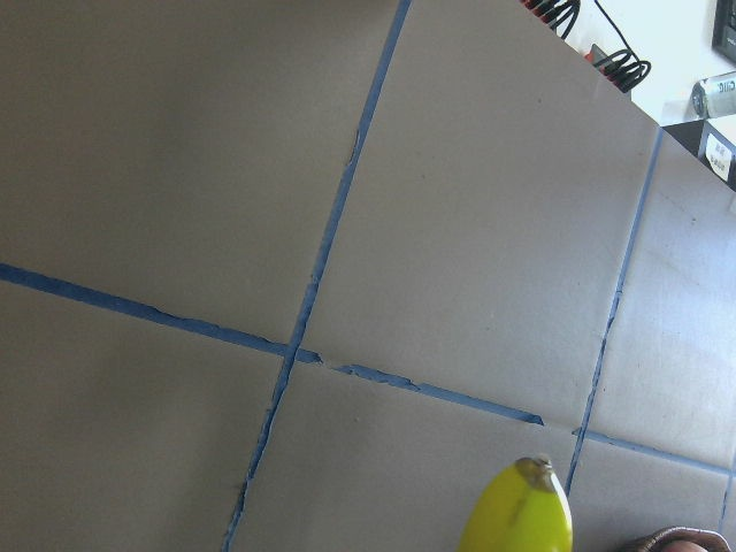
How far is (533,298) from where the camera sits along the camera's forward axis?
57.9 cm

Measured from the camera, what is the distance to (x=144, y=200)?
36.9 cm

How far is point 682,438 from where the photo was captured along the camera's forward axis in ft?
2.484

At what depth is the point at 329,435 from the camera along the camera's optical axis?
456mm

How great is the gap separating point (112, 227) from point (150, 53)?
122mm

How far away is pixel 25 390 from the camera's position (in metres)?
0.338

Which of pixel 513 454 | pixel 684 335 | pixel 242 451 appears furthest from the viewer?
pixel 684 335

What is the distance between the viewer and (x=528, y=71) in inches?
21.90

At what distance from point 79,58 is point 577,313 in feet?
1.776

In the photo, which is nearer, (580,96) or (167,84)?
(167,84)

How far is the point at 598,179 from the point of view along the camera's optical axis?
62.6 cm

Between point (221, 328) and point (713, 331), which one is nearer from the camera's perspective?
point (221, 328)

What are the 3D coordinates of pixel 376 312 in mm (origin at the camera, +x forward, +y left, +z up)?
(475, -7, -29)

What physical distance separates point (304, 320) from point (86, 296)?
15.9cm

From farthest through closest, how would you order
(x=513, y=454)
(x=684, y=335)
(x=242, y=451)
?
(x=684, y=335), (x=513, y=454), (x=242, y=451)

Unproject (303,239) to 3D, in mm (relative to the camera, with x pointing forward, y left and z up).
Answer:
(433, 53, 32)

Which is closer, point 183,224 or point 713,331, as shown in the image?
point 183,224

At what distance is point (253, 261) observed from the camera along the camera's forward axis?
0.412m

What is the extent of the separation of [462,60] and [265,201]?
0.245 m

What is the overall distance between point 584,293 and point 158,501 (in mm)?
491

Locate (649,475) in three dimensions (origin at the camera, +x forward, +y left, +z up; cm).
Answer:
(71.7, -37.7, -26.4)

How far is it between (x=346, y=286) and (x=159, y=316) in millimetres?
153

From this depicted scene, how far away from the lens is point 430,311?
0.506 metres
